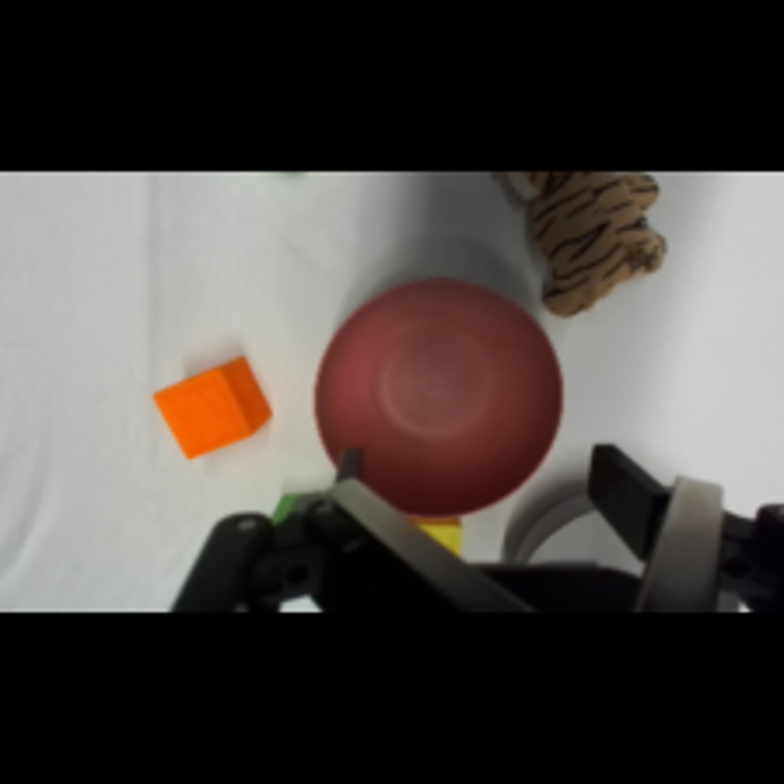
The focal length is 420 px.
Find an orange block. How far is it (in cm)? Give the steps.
Location: (222, 407)
Edges: (174, 429), (258, 387)
Span in pixels = √((258 - 174)² + (429 - 387)²) = 94 px
True span ≈ 6.9 cm
Depth = focal length × true span / span in pixels = 420 × 6.9 / 94 = 30.8 cm
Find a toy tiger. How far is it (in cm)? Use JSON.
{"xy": [593, 236], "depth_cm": 26.0}
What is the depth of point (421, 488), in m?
0.34
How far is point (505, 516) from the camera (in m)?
0.38
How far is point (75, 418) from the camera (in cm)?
36.5
